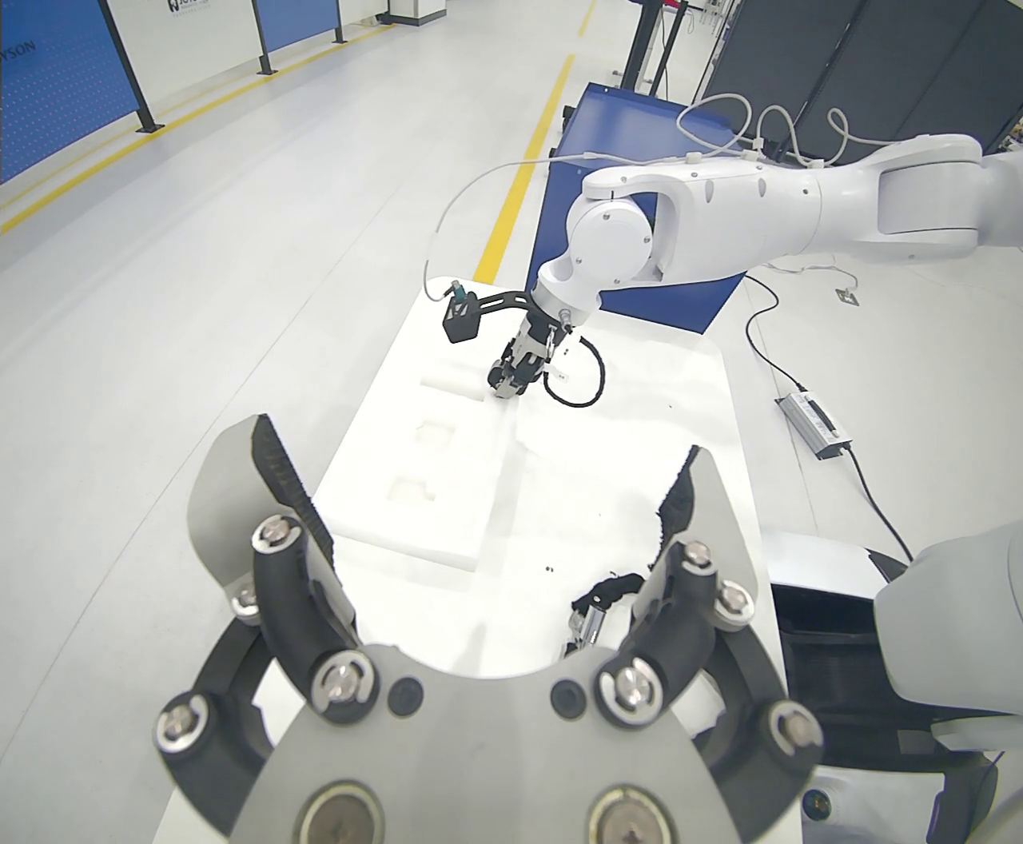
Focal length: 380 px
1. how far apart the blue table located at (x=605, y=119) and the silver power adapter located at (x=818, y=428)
~134.0cm
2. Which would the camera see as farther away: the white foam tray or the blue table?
the blue table
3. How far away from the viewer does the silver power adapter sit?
~140.6cm
